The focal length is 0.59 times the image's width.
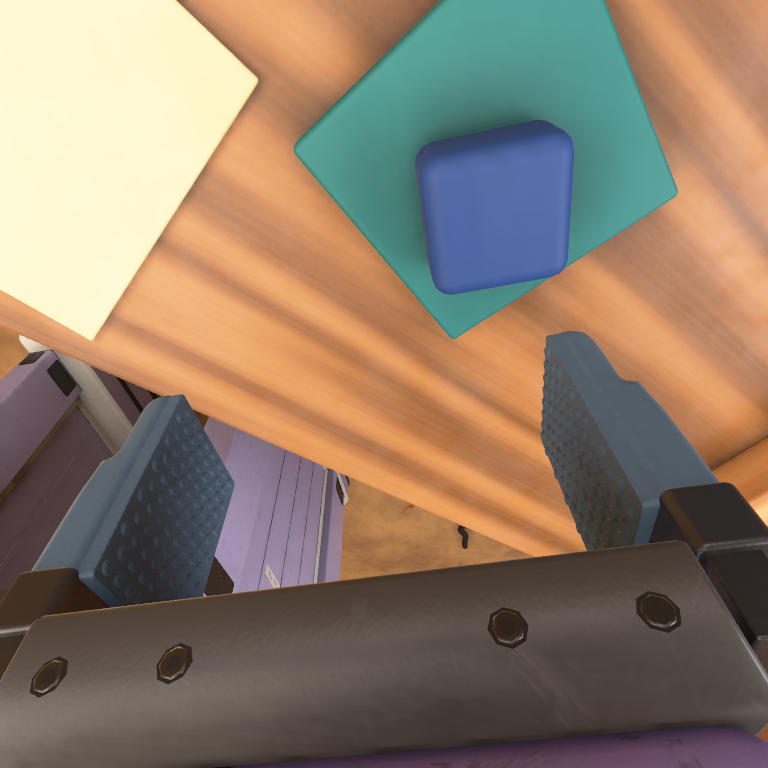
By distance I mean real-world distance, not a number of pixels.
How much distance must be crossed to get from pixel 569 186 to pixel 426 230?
0.190 feet

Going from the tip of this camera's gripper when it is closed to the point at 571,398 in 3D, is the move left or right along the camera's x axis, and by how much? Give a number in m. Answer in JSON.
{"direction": "right", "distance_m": 0.044}

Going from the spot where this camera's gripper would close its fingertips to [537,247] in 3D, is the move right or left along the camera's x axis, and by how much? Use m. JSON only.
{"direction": "right", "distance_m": 0.068}

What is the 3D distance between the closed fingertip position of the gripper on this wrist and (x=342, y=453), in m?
0.222

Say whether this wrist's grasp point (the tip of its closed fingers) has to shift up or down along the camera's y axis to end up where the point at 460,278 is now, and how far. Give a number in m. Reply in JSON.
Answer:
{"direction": "up", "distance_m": 0.055}

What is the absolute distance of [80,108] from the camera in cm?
20.5

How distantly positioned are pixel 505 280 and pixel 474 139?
5.8cm

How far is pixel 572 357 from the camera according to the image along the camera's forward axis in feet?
0.348

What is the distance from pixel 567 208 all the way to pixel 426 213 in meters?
0.056

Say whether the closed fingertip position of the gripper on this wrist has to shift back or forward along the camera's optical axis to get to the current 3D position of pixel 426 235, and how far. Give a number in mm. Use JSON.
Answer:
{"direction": "forward", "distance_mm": 67}

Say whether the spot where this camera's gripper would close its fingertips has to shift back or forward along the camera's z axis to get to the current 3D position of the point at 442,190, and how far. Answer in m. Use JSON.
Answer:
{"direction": "forward", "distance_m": 0.048}

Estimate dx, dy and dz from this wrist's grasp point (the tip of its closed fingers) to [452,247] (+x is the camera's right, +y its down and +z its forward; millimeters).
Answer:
(32, -66, 62)

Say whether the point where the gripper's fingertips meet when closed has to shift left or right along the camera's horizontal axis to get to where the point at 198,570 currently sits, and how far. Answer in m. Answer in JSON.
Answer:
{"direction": "left", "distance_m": 0.043}

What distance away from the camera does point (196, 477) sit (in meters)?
0.123

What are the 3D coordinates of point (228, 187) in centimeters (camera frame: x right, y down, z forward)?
(-7.7, -9.7, 22.9)

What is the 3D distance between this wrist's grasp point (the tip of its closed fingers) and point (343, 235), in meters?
0.146

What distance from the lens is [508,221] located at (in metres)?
0.187

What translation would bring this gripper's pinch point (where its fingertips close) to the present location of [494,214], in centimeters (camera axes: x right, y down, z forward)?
(4.7, -7.7, 5.4)

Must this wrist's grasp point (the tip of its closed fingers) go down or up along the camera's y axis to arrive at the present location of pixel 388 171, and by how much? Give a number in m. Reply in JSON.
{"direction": "up", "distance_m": 0.106}

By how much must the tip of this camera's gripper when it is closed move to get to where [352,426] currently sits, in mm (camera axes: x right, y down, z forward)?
(-19, 21, 199)
